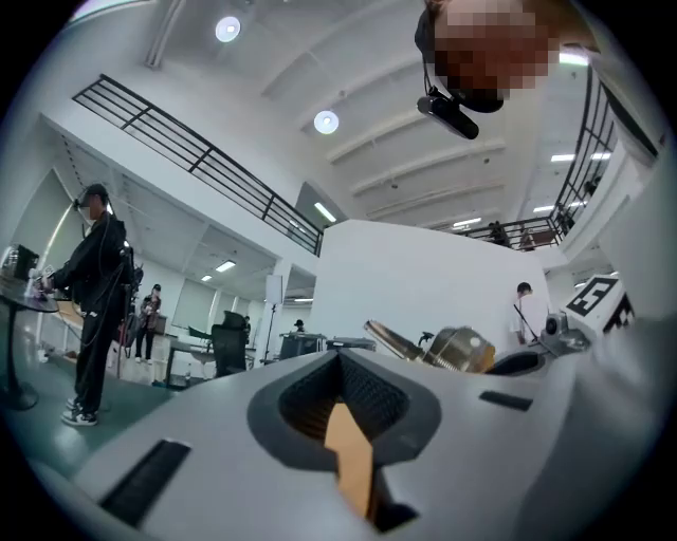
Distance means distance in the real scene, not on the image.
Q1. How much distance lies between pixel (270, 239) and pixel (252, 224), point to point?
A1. 441 millimeters

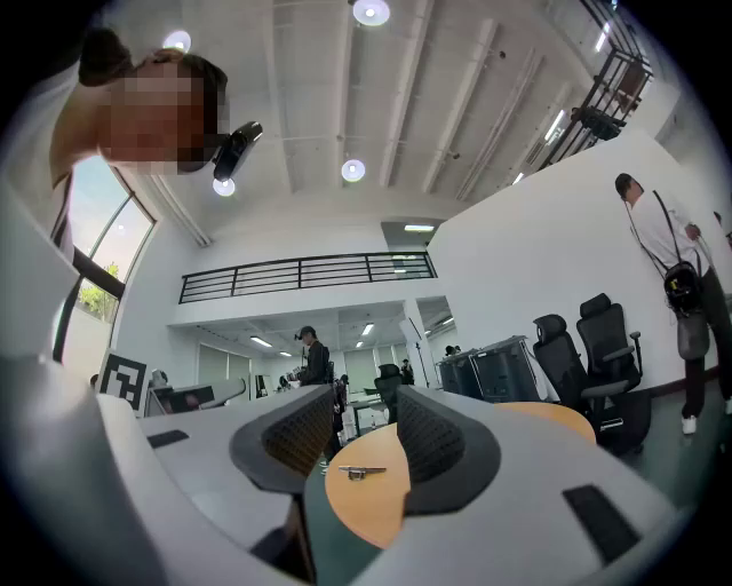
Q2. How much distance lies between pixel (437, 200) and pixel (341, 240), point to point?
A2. 3489 millimeters

